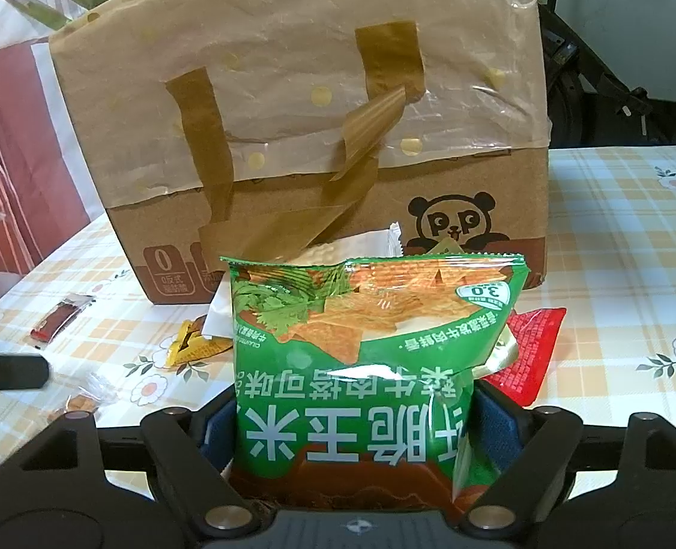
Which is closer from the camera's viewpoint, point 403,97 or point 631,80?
point 403,97

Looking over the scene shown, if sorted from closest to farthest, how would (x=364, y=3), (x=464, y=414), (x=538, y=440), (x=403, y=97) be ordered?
1. (x=538, y=440)
2. (x=464, y=414)
3. (x=364, y=3)
4. (x=403, y=97)

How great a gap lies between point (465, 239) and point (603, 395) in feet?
0.373

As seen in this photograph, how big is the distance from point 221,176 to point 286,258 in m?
0.064

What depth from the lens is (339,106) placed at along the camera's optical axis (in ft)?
0.706

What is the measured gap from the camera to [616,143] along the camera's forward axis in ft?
3.309

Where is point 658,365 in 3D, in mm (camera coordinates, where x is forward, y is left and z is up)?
(174, -155, -45)

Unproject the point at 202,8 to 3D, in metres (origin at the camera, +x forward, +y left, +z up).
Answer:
(0.197, 0.072, 0.139)

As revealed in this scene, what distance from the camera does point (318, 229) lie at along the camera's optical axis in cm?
23.8

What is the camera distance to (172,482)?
0.065 m

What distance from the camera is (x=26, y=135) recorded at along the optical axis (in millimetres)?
522

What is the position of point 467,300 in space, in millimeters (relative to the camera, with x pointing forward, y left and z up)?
(116, -35, -7)

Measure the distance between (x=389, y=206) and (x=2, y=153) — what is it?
22.83 inches

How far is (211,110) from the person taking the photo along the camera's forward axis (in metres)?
0.231

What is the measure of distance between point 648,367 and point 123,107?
0.328 metres

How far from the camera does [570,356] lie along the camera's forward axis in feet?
0.654

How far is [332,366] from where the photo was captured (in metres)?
0.105

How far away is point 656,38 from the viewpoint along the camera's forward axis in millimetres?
943

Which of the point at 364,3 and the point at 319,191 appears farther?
the point at 319,191

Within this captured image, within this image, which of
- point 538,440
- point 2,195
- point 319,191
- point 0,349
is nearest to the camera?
point 538,440

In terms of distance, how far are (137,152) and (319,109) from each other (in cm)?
12.7

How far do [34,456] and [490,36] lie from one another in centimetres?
22.3

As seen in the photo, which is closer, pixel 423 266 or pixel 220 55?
pixel 423 266
